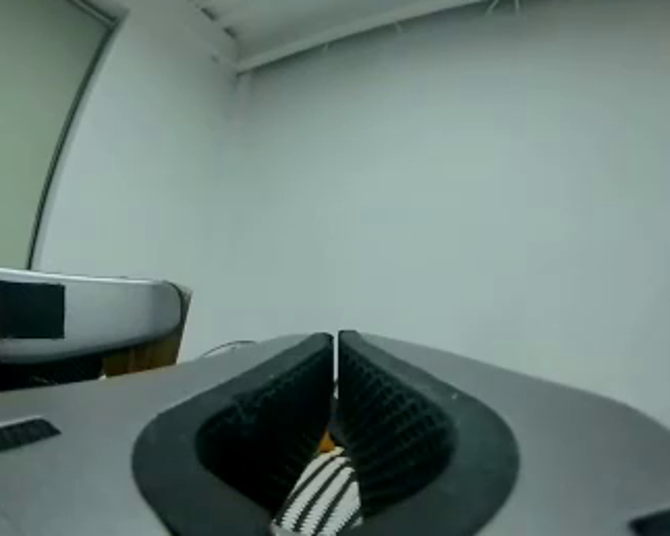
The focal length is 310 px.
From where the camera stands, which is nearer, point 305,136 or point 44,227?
point 44,227

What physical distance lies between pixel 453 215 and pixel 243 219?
1.387 meters

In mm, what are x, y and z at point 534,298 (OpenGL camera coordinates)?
(860, -169, -1282)

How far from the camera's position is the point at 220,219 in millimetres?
2257

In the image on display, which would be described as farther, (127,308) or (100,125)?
(100,125)

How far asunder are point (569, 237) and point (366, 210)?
3.323 feet

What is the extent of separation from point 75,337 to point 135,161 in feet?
6.859

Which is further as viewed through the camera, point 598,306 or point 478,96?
point 478,96

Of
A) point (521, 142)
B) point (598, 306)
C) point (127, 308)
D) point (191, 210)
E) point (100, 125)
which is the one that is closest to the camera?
point (127, 308)

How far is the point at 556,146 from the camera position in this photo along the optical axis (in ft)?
4.063

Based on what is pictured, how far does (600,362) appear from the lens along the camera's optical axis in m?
1.128

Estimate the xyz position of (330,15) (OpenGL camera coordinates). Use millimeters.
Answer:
(-28, 1704, -1696)

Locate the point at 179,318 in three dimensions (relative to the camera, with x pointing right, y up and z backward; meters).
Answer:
(-0.067, -0.024, -0.133)

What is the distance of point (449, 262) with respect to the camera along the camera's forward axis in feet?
4.833

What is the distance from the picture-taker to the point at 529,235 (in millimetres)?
1302

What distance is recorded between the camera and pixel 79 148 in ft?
4.615

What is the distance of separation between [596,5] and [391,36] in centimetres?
132.6

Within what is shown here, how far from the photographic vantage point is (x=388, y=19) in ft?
5.085

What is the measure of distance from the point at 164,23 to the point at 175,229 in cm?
146.2

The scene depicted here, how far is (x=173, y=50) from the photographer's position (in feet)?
5.619

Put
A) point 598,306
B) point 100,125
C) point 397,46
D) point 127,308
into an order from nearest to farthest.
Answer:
1. point 127,308
2. point 598,306
3. point 100,125
4. point 397,46

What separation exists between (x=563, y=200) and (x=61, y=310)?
5.335 feet

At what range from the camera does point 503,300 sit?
1.349 metres
